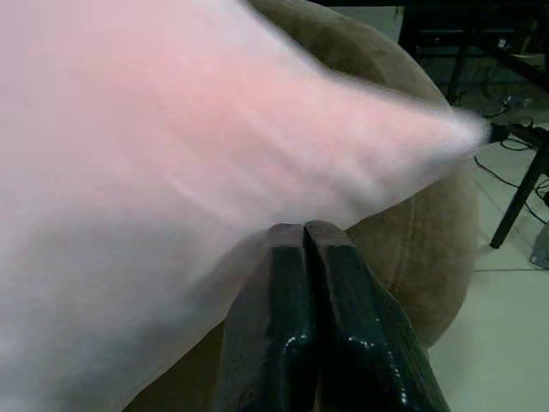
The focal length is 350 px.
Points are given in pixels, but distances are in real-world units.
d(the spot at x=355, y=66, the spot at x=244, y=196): 14in
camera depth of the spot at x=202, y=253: 4in
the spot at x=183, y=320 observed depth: 4in
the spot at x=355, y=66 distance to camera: 16in
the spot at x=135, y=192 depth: 4in
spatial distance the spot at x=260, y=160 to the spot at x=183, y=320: 2in
